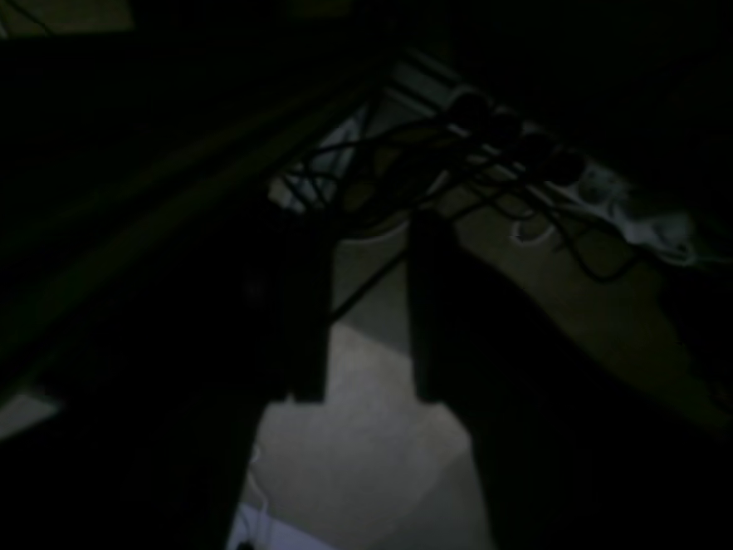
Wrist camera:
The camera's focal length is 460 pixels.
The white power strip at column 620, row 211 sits 0.40m from the camera.
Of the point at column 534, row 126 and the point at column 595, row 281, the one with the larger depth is the point at column 595, row 281.
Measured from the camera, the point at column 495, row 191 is 0.49m away.
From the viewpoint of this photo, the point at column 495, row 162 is 0.45m away.
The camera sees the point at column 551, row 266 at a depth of 0.53m.
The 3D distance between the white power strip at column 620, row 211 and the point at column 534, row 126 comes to 0.11m.
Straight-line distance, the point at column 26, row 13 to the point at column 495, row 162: 0.53m.
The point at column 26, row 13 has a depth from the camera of 0.48m.
